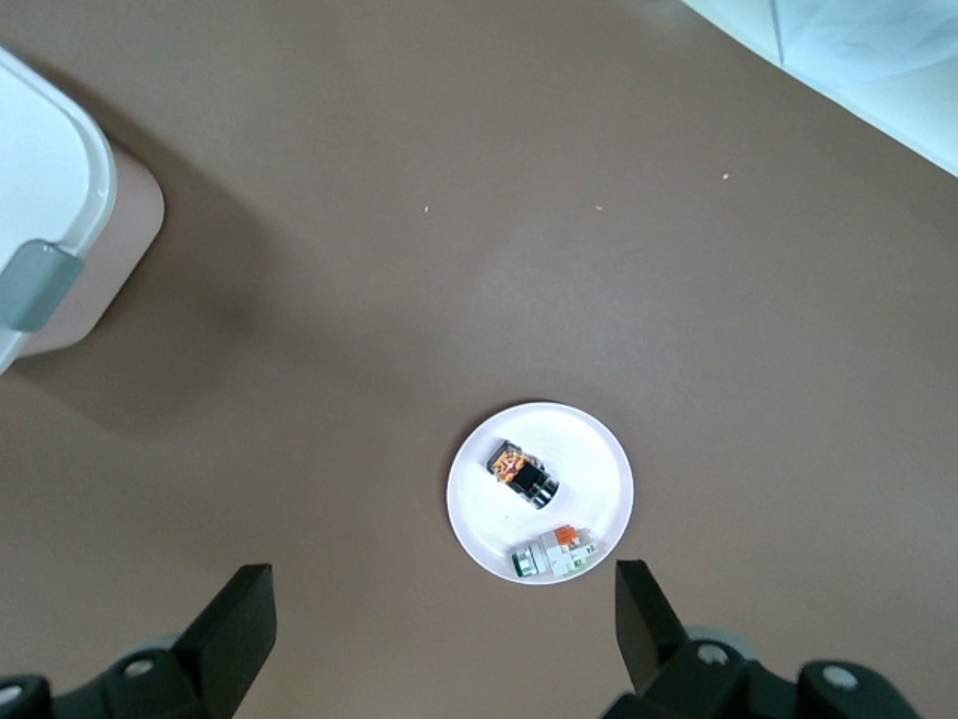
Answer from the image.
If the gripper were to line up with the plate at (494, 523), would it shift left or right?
right
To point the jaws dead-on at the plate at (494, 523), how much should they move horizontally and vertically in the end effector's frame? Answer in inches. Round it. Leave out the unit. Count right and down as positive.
(1, 6)
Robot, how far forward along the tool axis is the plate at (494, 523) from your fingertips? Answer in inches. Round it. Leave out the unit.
16
